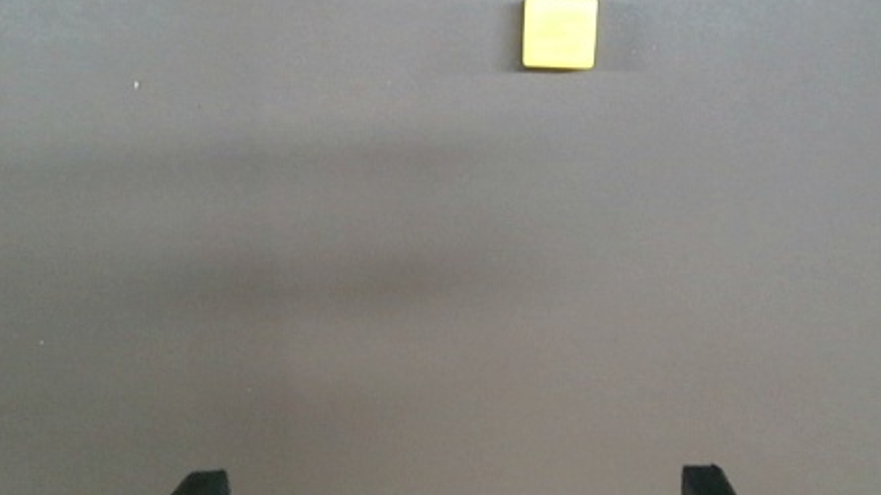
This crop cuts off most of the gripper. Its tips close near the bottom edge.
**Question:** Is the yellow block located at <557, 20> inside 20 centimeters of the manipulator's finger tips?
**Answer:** Nope

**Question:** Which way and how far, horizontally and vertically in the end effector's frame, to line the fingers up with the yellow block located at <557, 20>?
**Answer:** Right 4.9 centimeters, up 14.2 centimeters

